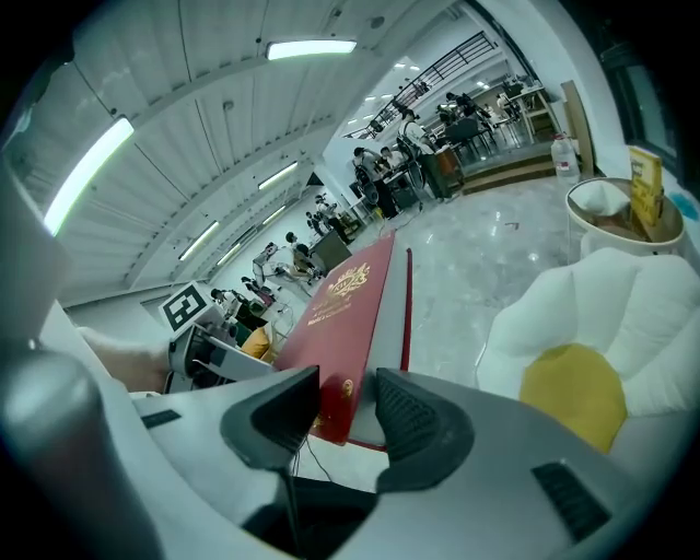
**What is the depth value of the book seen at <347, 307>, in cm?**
13.9

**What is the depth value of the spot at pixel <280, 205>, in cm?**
477.8

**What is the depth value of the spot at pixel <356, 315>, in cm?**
12.9

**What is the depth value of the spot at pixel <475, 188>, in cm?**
192.6

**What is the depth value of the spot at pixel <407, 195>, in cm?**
316.7

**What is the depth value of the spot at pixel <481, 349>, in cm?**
71.6

